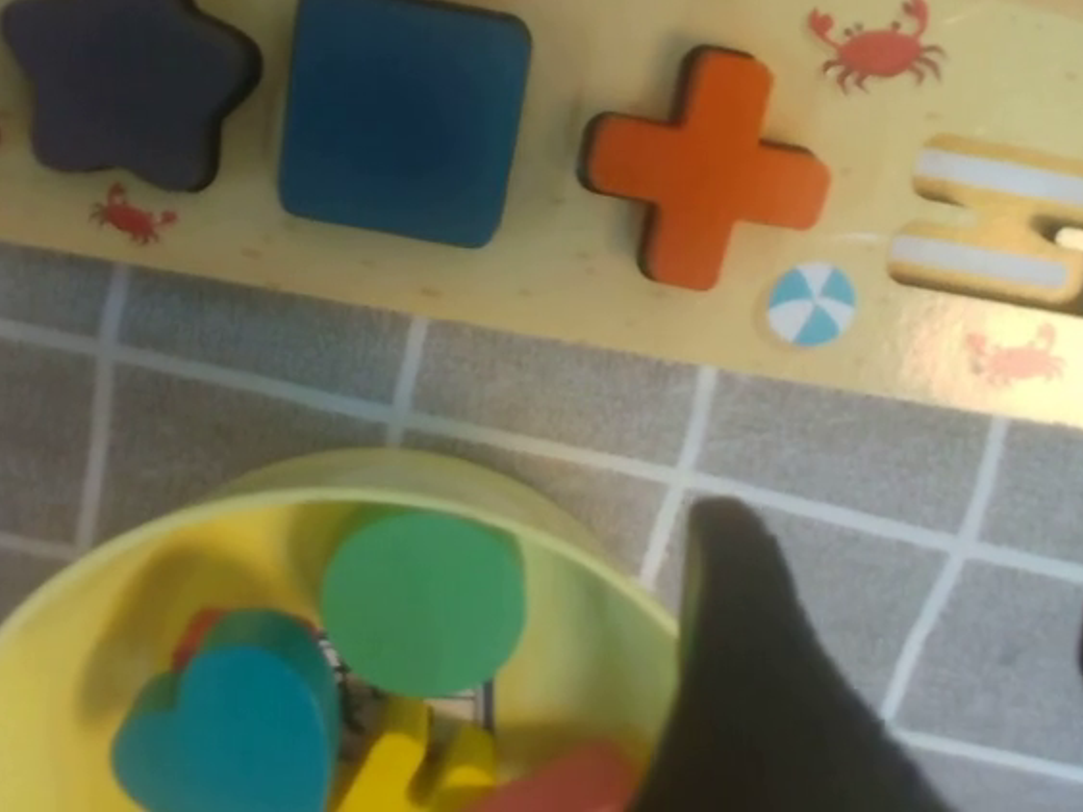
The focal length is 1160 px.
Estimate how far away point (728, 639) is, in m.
0.087
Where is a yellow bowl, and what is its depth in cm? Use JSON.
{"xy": [537, 524], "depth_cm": 15.7}
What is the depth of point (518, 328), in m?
0.186
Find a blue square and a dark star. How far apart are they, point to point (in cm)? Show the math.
Blue square: pixel (402, 110), depth: about 16.8 cm
Dark star: pixel (127, 60), depth: about 16.7 cm
Offset across the image: about 4.0 cm
Depth offset = 16.8 - 16.7 = 0.1 cm
Distance = sqrt(offset across the image^2 + depth offset^2) = sqrt(4.0^2 + 0.1^2) = 4.0 cm
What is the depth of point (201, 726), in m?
0.182
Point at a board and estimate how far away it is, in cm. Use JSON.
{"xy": [462, 283], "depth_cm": 18.3}
